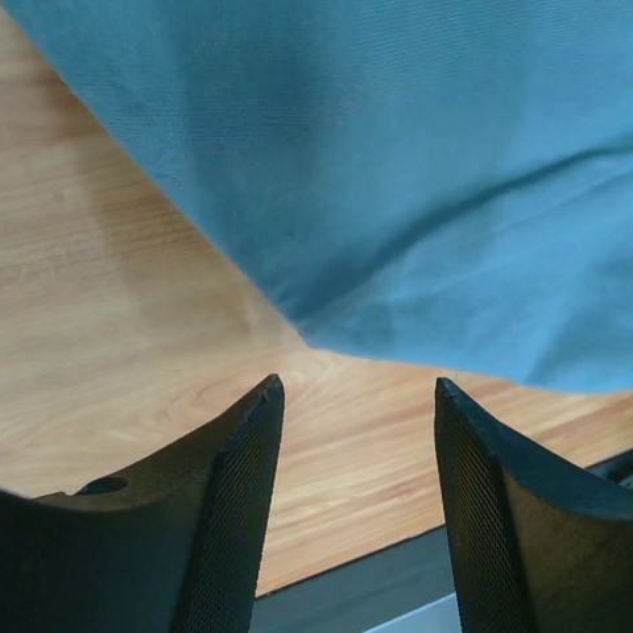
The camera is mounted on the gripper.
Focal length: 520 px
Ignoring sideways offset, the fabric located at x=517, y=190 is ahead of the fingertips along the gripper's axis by 0.05 m.
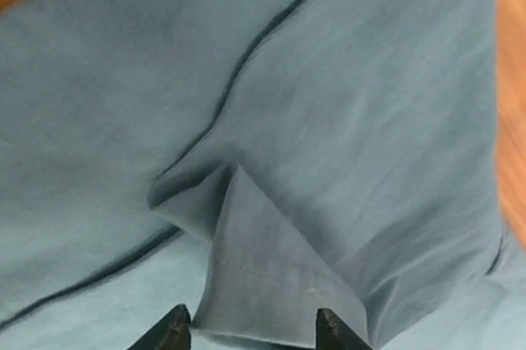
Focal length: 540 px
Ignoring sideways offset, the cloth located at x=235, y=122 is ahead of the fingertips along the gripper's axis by 0.04 m.
